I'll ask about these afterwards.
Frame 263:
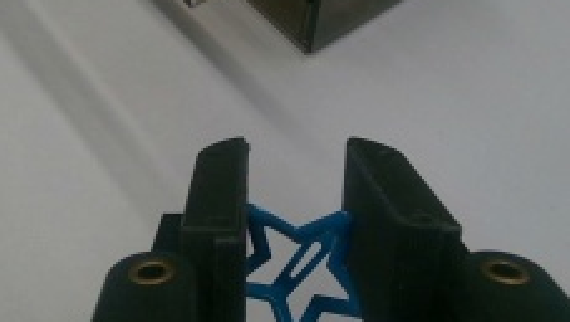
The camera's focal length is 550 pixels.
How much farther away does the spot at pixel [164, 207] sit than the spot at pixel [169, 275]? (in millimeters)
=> Measured from the camera, the spot at pixel [164, 207] sits behind the spot at pixel [169, 275] by 156 millimeters.
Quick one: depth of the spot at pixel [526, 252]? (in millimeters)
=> From the lens, the spot at pixel [526, 252] is about 232 millimeters away.
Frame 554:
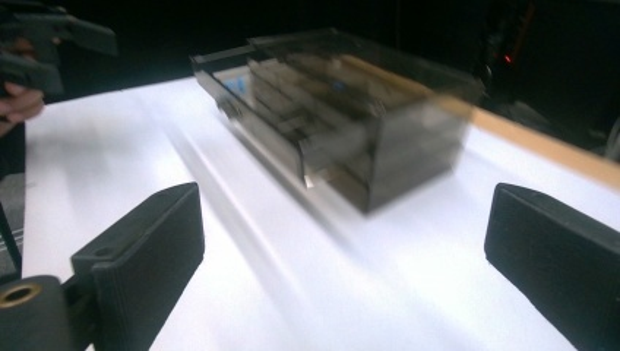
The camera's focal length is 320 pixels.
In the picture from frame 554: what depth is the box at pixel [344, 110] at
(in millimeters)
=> The camera sees the box at pixel [344, 110] at a depth of 286 millimeters.
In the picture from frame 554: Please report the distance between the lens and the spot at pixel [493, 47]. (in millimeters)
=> The estimated depth of the spot at pixel [493, 47] from the camera is 1767 millimeters.
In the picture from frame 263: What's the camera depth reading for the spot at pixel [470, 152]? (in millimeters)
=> From the lens, the spot at pixel [470, 152] is about 255 millimeters away.
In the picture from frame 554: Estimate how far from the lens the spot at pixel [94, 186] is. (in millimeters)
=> The z-distance from the camera to the spot at pixel [94, 186] is 330 millimeters.
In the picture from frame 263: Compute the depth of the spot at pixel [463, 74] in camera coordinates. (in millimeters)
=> The z-distance from the camera to the spot at pixel [463, 74] is 280 millimeters.
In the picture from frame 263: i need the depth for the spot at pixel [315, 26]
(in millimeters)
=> Seen from the camera, the spot at pixel [315, 26] lies at a depth of 258 millimeters.
